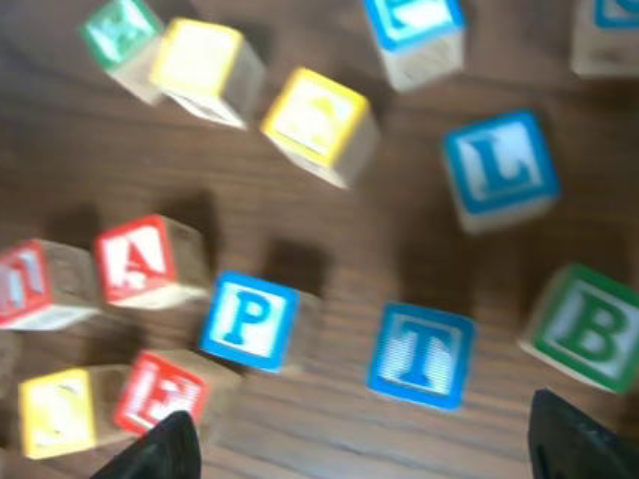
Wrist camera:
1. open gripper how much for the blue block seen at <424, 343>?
Somewhere near 30 mm.
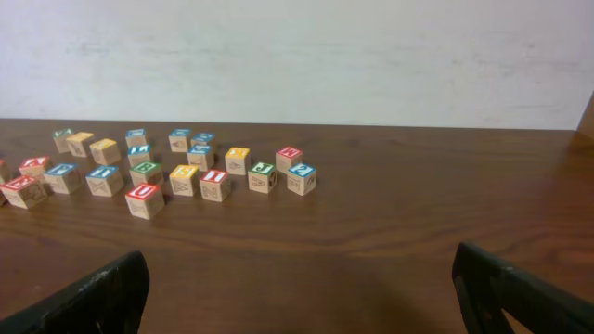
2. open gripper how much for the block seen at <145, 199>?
Somewhere near 43 mm.
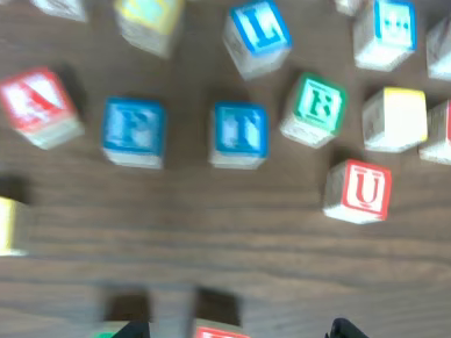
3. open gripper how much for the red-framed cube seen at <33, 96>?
Somewhere near 33 mm.
